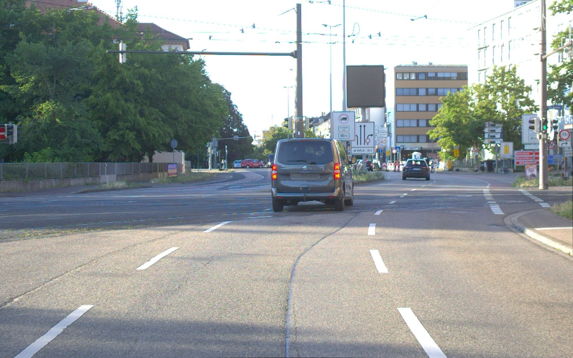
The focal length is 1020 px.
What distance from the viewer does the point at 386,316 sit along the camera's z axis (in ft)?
30.4

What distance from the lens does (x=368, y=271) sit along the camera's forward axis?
1273 cm

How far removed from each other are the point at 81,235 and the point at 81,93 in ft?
150

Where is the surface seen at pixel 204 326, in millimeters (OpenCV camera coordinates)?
(-686, 1280, 8737)

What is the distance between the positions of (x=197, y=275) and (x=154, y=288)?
1150 millimetres

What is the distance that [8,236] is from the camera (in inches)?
677

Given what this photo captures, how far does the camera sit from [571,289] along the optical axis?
1129 centimetres

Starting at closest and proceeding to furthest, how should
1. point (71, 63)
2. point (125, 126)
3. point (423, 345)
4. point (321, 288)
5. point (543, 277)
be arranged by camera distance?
1. point (423, 345)
2. point (321, 288)
3. point (543, 277)
4. point (71, 63)
5. point (125, 126)

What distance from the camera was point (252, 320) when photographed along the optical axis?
29.9 ft

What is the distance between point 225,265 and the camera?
13362mm

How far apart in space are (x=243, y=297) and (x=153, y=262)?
339 cm

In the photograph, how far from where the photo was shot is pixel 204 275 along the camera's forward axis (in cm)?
1215

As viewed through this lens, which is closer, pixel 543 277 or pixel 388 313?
pixel 388 313

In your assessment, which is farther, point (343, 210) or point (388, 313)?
point (343, 210)

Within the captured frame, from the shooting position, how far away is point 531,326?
8.93m

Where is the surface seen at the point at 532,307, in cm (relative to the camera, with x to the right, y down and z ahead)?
(242, 128, 997)

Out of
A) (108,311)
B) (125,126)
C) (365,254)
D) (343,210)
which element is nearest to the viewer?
(108,311)

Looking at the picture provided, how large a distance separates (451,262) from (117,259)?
14.9 ft

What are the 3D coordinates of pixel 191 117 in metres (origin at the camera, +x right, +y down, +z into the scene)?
(-6.95, -4.30, 76.10)

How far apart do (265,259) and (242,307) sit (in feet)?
13.5

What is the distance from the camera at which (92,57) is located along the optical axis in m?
60.8

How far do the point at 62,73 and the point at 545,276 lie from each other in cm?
6281

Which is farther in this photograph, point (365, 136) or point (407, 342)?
point (365, 136)
